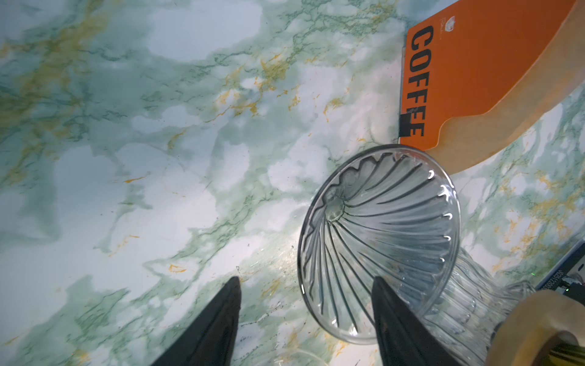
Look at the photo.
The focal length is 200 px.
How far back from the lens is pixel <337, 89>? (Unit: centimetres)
Approximately 18.7 centimeters
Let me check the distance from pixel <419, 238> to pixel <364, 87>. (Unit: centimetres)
Approximately 13.0 centimeters
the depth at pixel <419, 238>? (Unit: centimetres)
Approximately 14.7 centimeters
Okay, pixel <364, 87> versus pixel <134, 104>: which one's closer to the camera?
Pixel <134, 104>
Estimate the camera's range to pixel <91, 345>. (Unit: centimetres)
Approximately 15.2 centimeters
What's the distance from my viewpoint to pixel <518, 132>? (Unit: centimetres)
Approximately 13.4 centimeters
